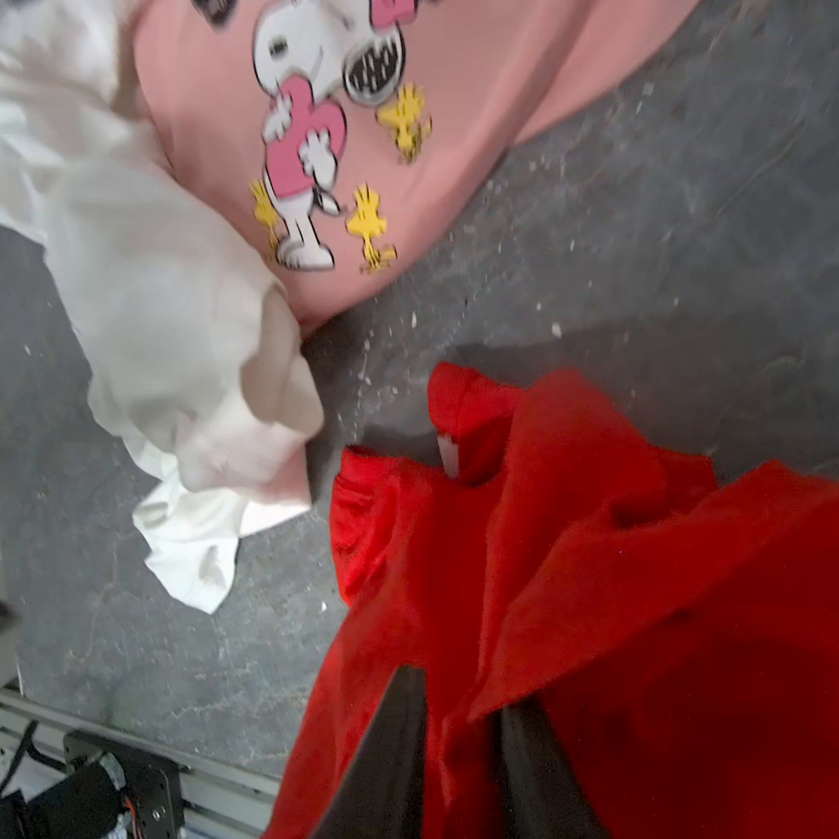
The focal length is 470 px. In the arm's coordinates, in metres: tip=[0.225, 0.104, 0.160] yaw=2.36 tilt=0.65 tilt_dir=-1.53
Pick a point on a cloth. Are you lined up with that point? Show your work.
Cloth: pixel (342, 115)
Going straight down, the gripper lands at: (609, 517)
Offset right in the image ≈ -0.119 m
Offset up in the image ≈ 0.186 m
Image right, in the arm's axes = (cos(yaw), sin(yaw)) = (cos(2.36), sin(2.36)) = (-0.710, 0.704)
Image up, in the arm's axes = (-sin(yaw), cos(yaw)) = (-0.704, -0.710)
Move = offset right * image right + offset up * image up = -0.119 * (-0.710, 0.704) + 0.186 * (-0.704, -0.710) = (-0.046, -0.216) m
Goal = tip + move = (0.225, 0.104) + (-0.046, -0.216) = (0.179, -0.112) m
Length of the move = sqrt((-0.046)^2 + (-0.216)^2) = 0.221 m
Lined up (within 0.02 m)? 0.221 >= 0.02, so no
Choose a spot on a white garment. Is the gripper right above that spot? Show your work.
White garment: pixel (183, 321)
Going straight down, the gripper lands at: (609, 517)
Offset right in the image ≈ -0.175 m
Offset up in the image ≈ 0.090 m
Image right, in the arm's axes = (cos(yaw), sin(yaw)) = (cos(2.36), sin(2.36)) = (-0.710, 0.704)
Image up, in the arm's axes = (-sin(yaw), cos(yaw)) = (-0.704, -0.710)
Move = offset right * image right + offset up * image up = -0.175 * (-0.710, 0.704) + 0.090 * (-0.704, -0.710) = (0.061, -0.187) m
Goal = tip + move = (0.225, 0.104) + (0.061, -0.187) = (0.286, -0.083) m
Length of the move = sqrt(0.061^2 + (-0.187)^2) = 0.197 m
Lined up (within 0.02 m)? 0.197 >= 0.02, so no
